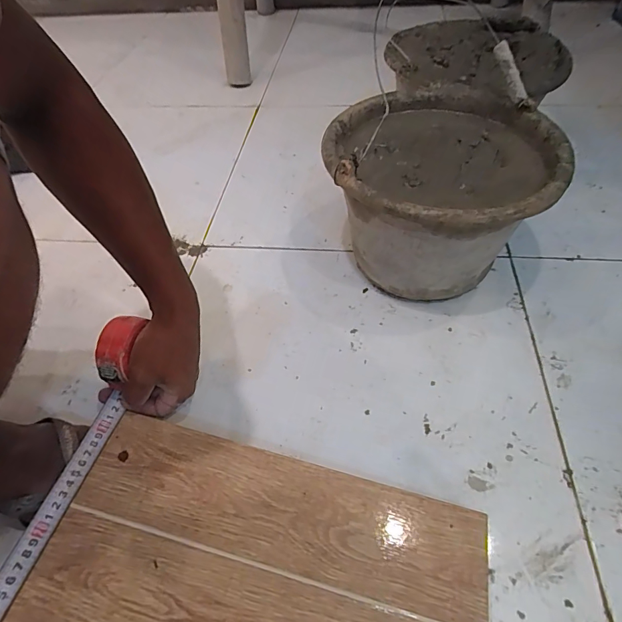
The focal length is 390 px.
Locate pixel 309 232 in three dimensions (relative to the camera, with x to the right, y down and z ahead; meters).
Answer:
(-0.003, -0.133, 0.661)

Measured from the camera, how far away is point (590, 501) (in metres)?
0.393

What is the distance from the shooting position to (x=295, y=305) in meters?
0.569

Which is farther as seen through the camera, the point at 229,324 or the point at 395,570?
the point at 229,324

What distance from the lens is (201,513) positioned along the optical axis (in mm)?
376

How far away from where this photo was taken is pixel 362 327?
536 millimetres

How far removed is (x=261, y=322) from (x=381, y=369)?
0.178m

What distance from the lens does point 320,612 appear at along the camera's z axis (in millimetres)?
335

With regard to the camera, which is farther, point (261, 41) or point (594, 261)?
point (261, 41)

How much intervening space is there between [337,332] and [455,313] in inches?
6.55

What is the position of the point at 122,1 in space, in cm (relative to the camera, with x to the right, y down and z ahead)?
(-69.4, -114.0, 143.6)

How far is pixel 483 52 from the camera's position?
0.622 metres

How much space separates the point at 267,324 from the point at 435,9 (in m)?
1.344

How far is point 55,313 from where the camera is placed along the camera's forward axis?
23.06 inches

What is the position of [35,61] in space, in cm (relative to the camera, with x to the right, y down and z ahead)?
(-20.5, -18.5, 29.0)

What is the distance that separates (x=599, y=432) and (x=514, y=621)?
21.7 cm

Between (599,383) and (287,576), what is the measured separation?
415 millimetres

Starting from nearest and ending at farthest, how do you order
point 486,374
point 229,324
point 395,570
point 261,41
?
1. point 395,570
2. point 486,374
3. point 229,324
4. point 261,41

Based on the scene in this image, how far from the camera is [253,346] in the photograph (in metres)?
0.530

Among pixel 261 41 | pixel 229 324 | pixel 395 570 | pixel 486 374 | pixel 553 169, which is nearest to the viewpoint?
pixel 395 570

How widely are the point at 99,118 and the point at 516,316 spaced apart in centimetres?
53.6

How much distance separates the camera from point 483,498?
39.9cm

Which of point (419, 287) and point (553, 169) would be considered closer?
point (553, 169)
